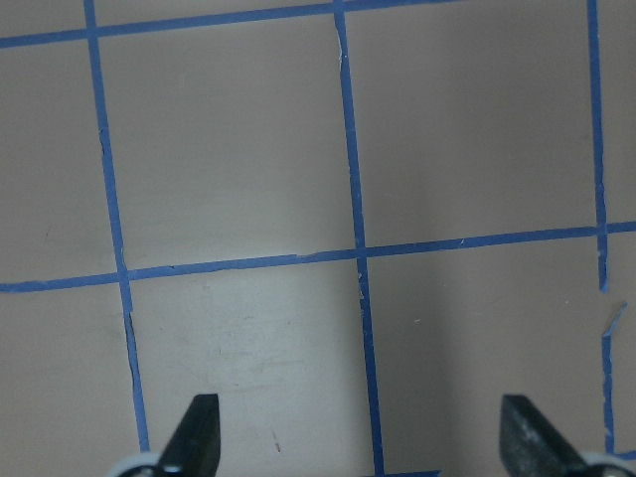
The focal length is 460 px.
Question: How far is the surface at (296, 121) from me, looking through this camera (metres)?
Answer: ~0.452 metres.

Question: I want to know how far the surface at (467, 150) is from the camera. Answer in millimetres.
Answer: ~454 millimetres.

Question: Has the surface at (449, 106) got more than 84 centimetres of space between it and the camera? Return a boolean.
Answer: False

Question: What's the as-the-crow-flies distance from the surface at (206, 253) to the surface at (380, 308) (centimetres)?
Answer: ~18.4 centimetres.

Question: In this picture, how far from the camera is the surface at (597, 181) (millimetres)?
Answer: ~456 millimetres.

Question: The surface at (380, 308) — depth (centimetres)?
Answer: ~46.6 centimetres.

